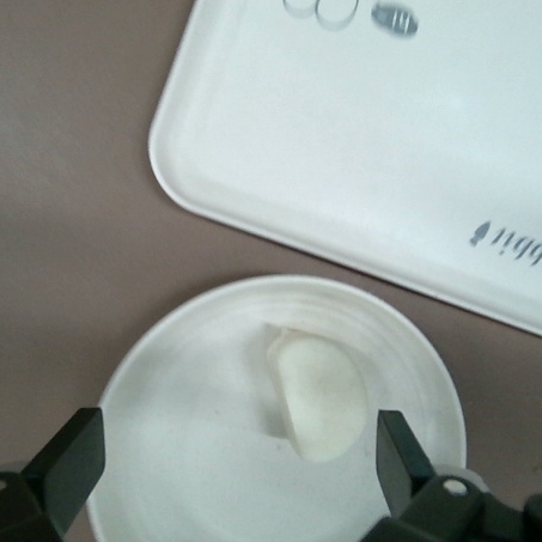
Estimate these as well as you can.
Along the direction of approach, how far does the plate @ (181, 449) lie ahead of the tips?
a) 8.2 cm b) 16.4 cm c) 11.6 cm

a

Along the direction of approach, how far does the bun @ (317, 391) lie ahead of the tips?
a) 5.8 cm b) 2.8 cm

a

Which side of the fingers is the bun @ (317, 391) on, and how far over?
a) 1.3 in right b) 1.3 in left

a

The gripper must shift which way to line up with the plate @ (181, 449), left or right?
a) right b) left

b

